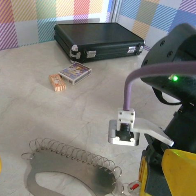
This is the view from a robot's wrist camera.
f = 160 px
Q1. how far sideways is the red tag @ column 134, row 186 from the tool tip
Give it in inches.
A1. 3.2 right

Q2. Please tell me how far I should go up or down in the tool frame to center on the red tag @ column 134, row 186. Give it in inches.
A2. 5.9 down

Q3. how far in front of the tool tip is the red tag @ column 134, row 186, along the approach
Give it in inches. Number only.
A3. 3.4

